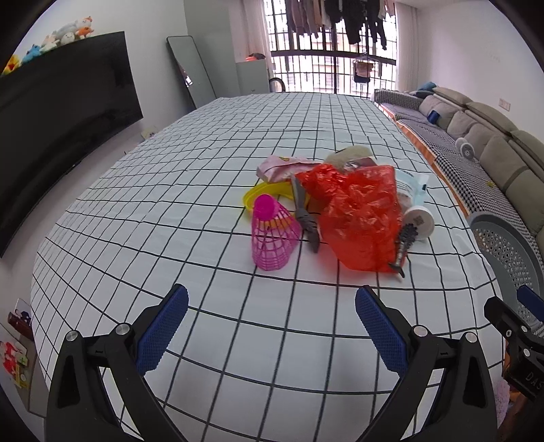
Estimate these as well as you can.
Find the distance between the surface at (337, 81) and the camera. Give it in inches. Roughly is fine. It's 118 in away.
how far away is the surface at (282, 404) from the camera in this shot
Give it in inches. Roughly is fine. It's roughly 4 in from the lens.
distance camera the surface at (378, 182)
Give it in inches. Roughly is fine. That's 6 in.
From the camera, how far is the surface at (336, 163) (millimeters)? 247 mm.
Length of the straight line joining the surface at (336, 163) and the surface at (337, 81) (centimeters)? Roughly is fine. I'd say 393 cm.
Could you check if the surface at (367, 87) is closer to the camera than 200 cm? No
